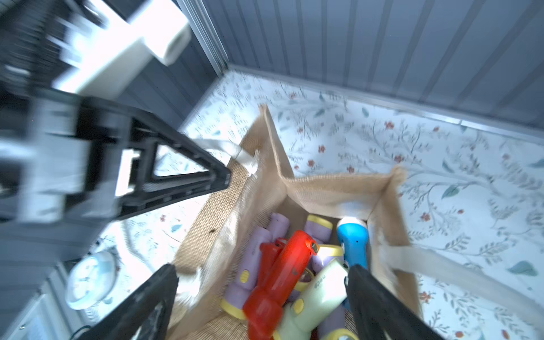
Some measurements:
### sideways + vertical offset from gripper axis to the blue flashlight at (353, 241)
Right: 13 cm, then down: 12 cm.

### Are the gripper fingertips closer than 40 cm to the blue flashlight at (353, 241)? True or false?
True.

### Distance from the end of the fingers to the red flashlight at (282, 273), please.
Around 15 cm.

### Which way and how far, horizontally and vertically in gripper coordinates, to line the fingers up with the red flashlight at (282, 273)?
Right: 2 cm, then down: 12 cm.

